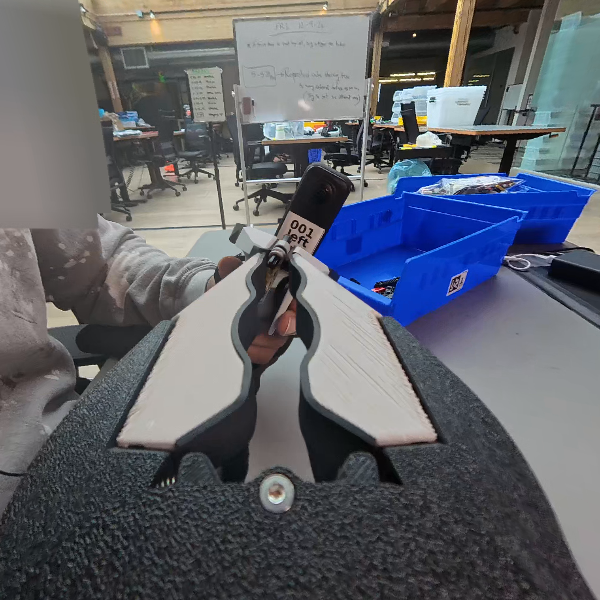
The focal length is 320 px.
Q: In three-dimensional space, how far apart are point [370, 334] and point [519, 182]?
A: Approximately 74.9 centimeters.
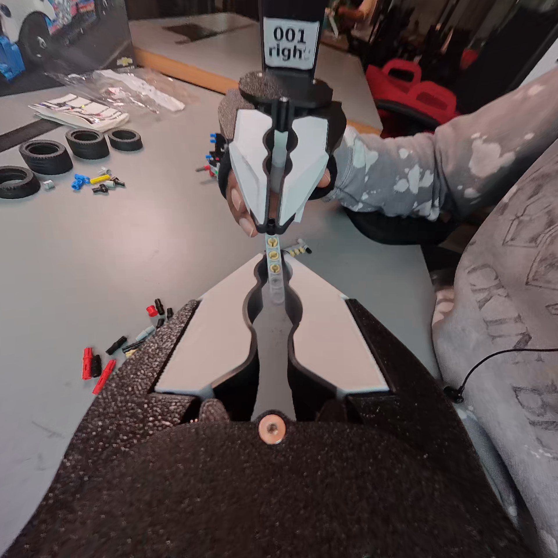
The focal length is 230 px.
Q: In three-dimensional space, how far apart are point [112, 23] and point [299, 88]?
A: Approximately 55.8 centimeters.
